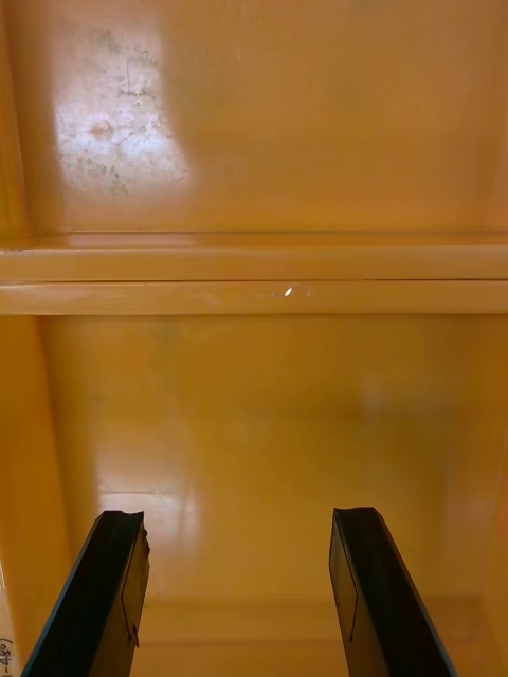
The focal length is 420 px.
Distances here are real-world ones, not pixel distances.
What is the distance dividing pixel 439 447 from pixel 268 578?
0.508 ft

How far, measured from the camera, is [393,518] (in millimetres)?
290

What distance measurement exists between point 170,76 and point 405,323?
0.195 metres

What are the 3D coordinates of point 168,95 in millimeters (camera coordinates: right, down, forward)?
(-41, -127, 225)

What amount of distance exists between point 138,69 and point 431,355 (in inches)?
9.36

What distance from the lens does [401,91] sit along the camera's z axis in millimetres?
224

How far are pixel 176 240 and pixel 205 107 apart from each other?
0.074m

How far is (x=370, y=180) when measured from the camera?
0.235m

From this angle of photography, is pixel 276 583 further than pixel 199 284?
Yes

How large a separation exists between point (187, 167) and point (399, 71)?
12.6 cm

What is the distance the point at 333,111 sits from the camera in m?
0.227

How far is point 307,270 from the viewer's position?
0.608ft

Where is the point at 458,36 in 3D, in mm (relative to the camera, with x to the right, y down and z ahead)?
(114, -155, 218)

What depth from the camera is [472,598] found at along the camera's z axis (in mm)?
305

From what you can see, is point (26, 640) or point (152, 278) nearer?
point (152, 278)

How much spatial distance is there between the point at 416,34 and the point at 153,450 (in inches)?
11.31

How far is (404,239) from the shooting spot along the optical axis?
0.214 metres

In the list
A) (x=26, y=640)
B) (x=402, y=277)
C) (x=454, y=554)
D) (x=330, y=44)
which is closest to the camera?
(x=402, y=277)

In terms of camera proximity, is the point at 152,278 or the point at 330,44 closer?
the point at 152,278

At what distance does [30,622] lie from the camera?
9.63 inches

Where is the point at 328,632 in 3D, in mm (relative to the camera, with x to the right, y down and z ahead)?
(65, 232, 313)

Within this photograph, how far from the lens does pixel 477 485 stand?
0.926ft

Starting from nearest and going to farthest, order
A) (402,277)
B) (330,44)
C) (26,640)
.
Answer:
1. (402,277)
2. (330,44)
3. (26,640)
